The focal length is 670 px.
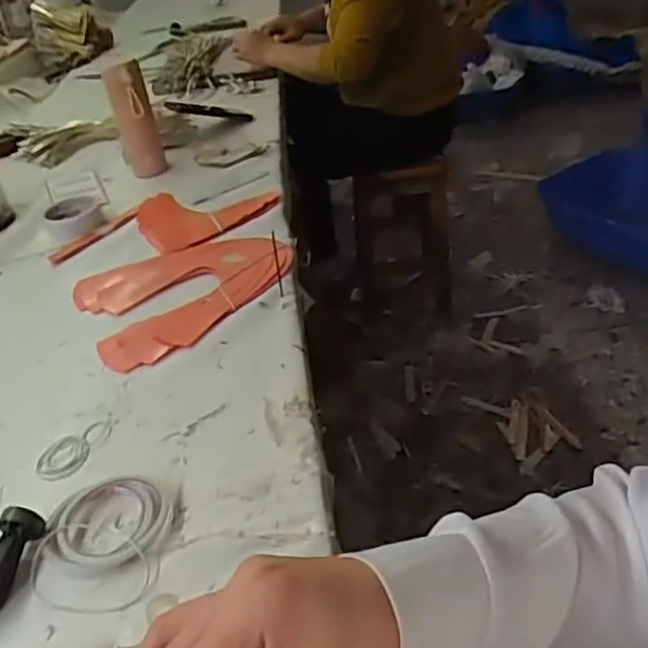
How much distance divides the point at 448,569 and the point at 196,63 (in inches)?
65.99

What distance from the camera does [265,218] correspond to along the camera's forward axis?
0.997 meters

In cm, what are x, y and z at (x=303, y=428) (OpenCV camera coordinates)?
(-1.9, 9.8, 63.0)

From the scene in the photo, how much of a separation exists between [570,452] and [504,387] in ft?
0.815

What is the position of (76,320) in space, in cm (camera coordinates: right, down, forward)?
(-31.5, -0.5, 85.5)

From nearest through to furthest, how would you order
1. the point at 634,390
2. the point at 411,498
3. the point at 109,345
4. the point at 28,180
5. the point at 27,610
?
the point at 27,610, the point at 109,345, the point at 28,180, the point at 411,498, the point at 634,390

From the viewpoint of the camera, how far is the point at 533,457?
147.1 centimetres

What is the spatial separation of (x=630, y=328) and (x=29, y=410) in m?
1.532

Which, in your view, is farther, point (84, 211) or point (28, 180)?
point (28, 180)

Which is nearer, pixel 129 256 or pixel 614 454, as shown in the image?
pixel 129 256

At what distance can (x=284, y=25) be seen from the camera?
1725 millimetres

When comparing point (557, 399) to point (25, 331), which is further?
point (557, 399)

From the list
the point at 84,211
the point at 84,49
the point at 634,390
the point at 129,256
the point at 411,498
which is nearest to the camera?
the point at 129,256

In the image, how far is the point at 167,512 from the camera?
571 millimetres

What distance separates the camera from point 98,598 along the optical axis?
1.682 ft

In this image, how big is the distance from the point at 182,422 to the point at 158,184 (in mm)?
649

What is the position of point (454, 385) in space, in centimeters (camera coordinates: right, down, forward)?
(32.7, 15.4, 169.0)

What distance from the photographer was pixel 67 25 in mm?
2223

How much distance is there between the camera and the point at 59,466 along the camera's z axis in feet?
2.090

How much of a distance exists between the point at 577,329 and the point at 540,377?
8.33 inches

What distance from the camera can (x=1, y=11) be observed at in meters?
2.303

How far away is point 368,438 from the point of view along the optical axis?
1.567m

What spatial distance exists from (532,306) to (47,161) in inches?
49.94
